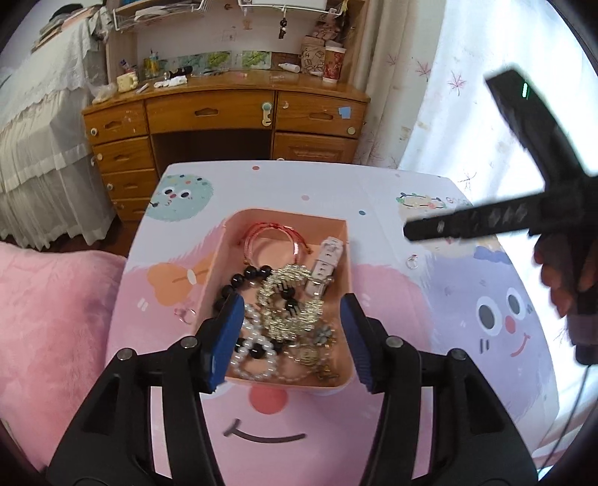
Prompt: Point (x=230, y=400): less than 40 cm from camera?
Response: Yes.

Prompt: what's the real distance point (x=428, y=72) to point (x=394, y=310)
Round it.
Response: Around 62 cm.

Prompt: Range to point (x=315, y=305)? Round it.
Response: The depth is 19 cm.

